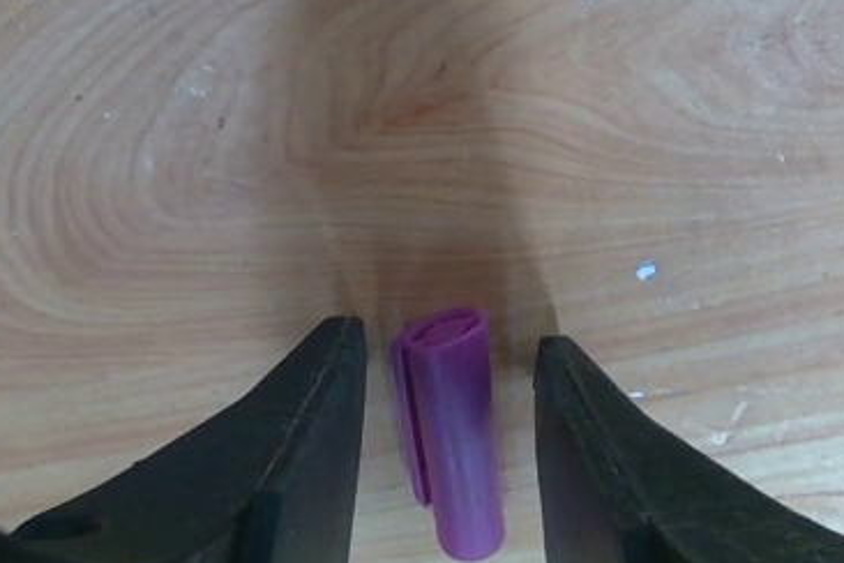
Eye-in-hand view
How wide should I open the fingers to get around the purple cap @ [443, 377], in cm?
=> Close to 1.5 cm.
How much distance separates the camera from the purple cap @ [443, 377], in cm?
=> Around 14.2 cm.
